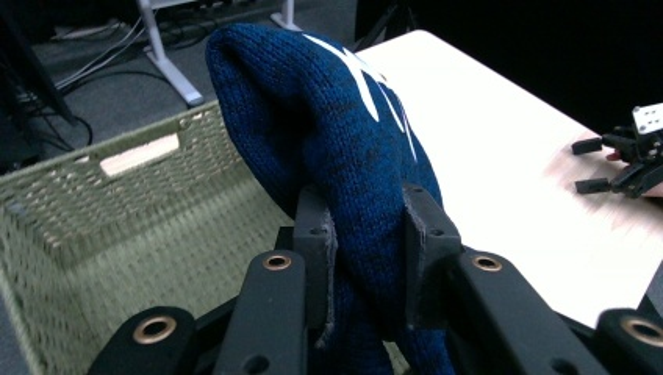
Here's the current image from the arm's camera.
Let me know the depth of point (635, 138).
Roughly 51.1 cm from the viewpoint.
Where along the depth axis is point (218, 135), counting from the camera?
Point (218, 135) sits about 41.6 cm away.
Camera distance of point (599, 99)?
Approximately 105.2 cm.
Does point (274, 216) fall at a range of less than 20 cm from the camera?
Nope.
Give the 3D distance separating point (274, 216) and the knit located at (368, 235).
Straight line: 35.5 cm.
